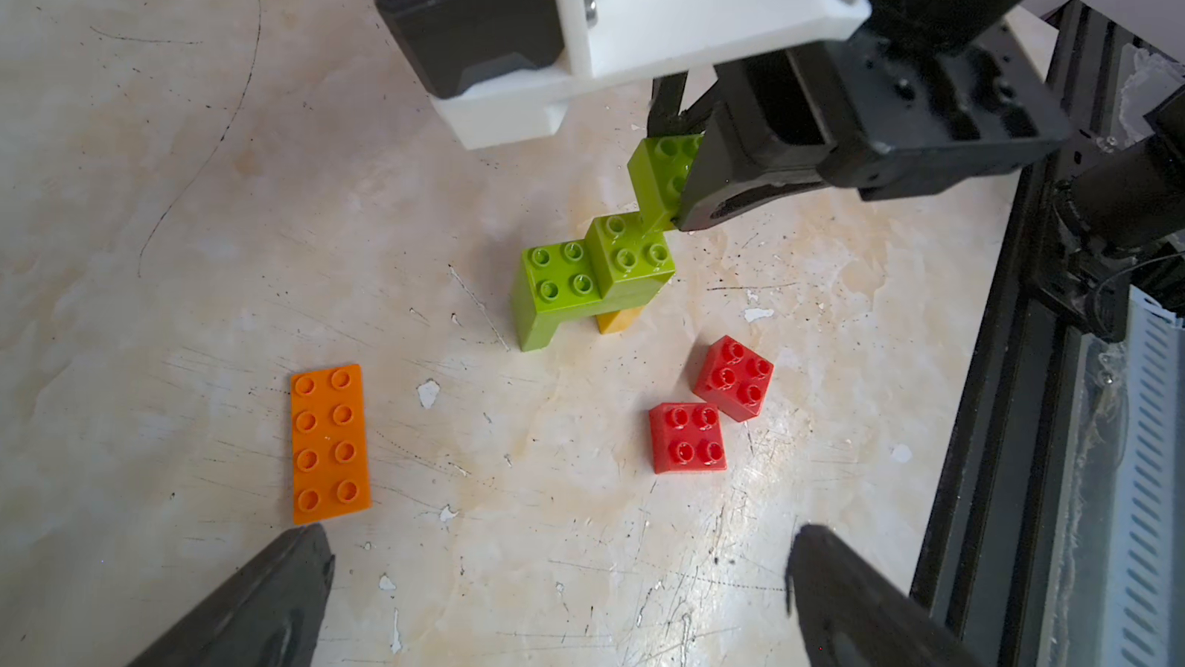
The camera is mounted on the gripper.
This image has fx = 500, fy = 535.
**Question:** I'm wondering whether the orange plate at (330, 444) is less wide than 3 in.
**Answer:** yes

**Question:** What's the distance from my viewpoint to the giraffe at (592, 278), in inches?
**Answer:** 9.3 in

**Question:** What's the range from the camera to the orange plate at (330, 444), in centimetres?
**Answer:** 23.2 cm

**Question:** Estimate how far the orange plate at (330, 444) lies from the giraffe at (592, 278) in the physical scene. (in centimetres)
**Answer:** 14.2 cm

